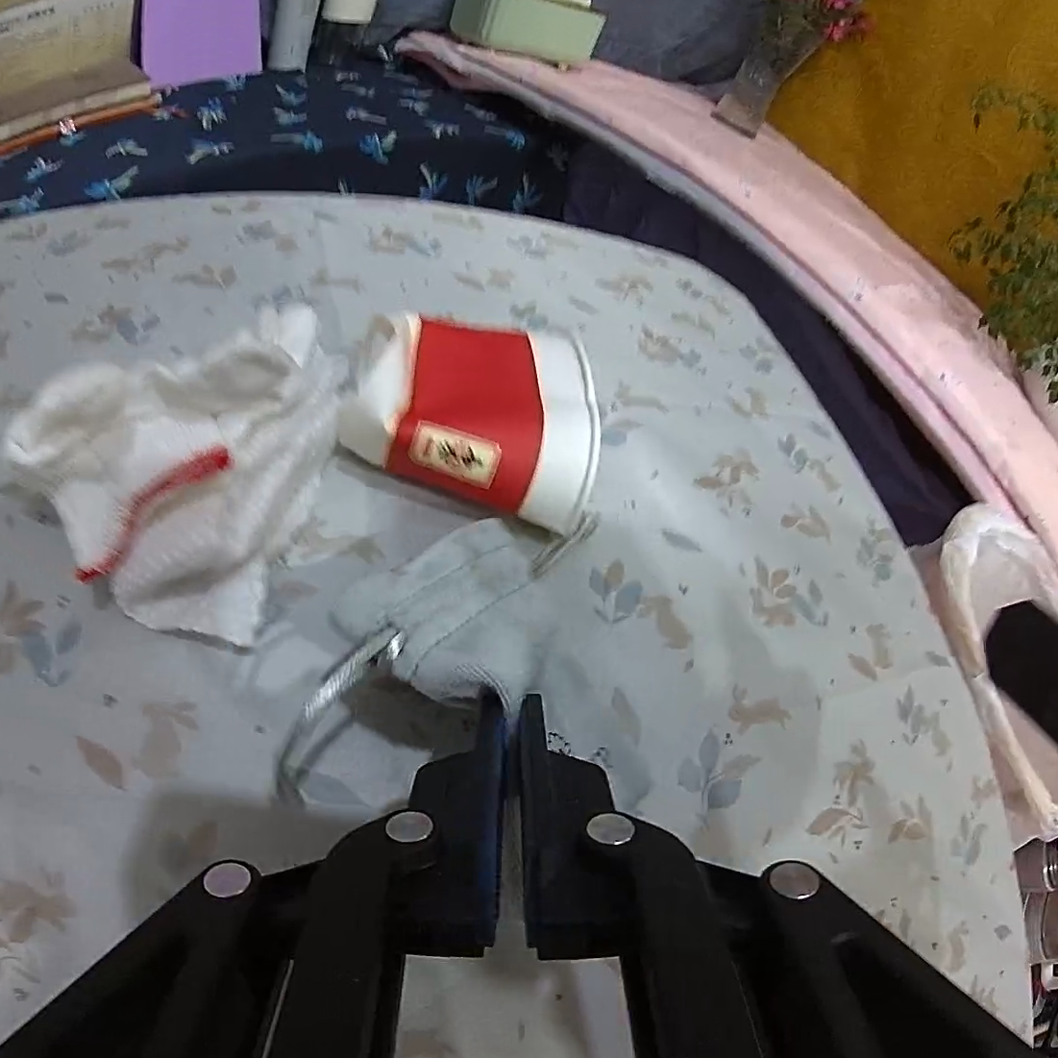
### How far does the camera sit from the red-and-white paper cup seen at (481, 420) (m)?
0.192

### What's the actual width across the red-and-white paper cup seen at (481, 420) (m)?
0.085

